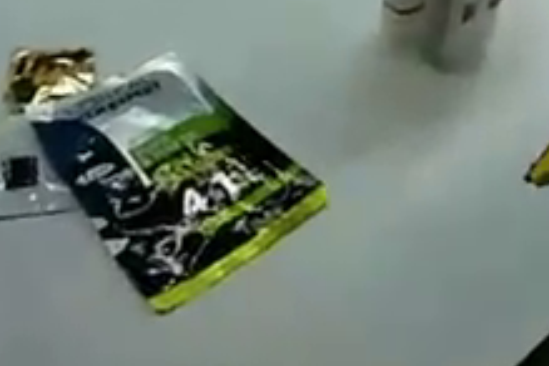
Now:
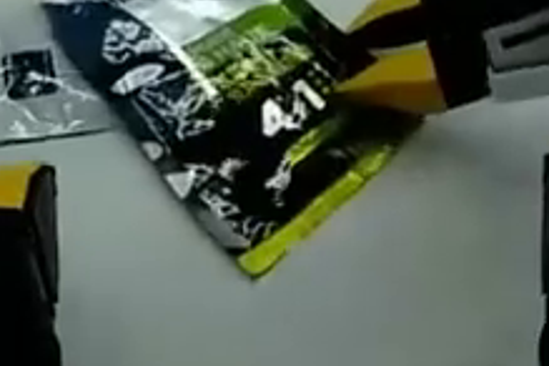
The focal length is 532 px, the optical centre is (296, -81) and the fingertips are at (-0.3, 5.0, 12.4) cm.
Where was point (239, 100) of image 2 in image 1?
[167, 188]
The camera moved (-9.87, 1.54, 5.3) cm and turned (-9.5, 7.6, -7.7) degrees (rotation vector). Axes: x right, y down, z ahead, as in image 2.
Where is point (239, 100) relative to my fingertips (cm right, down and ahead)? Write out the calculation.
Same point in image 1: (167, 188)
Lens distortion: too large to triangulate
Depth by eye ≈ 21.6 cm
Right of the camera ≈ -2.4 cm
Down from the camera ≈ 7.7 cm
Offset = (right, down, depth) − fingertips = (-2.4, 7.7, 21.6) − (-0.3, 5.0, 12.4) = (-2.1, 2.7, 9.2) cm
Would closing now pinch that exact spot? no
